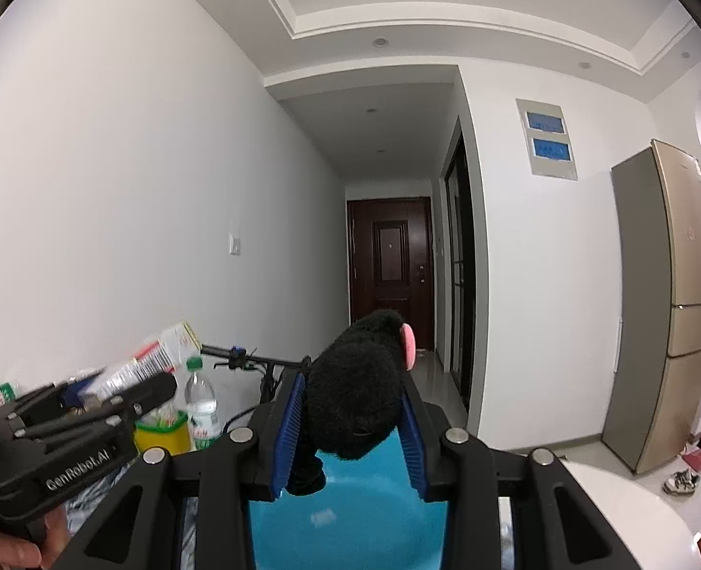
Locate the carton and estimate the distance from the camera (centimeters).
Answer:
(161, 356), 15.6 centimeters

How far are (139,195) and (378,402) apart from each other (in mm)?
1034

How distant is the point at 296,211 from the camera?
2293mm

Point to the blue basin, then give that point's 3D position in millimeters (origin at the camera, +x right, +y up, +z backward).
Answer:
[346, 535], at (-4, -338, -300)

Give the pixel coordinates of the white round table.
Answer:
(627,511)

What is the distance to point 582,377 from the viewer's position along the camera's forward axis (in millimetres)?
1293

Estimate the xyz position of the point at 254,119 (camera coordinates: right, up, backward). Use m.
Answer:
(-0.569, 1.004, -1.535)

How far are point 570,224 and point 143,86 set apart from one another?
80.69 inches

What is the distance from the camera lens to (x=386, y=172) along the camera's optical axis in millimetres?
3783

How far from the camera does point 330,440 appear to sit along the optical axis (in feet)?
0.30

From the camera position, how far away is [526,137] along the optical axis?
52.05 inches

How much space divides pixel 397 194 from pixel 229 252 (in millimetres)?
3268

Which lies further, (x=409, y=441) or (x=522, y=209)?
(x=522, y=209)

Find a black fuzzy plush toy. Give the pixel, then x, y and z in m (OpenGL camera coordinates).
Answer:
(356,394), at (0.002, -0.035, -0.092)

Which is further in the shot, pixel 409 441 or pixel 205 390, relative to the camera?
pixel 205 390

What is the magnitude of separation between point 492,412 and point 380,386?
1682mm

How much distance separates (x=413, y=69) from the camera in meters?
1.49

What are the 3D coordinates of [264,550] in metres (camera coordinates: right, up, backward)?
(-0.110, -0.339, -0.256)

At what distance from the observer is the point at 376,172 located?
377.6cm

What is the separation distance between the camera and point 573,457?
3.854 ft

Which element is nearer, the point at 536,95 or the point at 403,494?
the point at 403,494
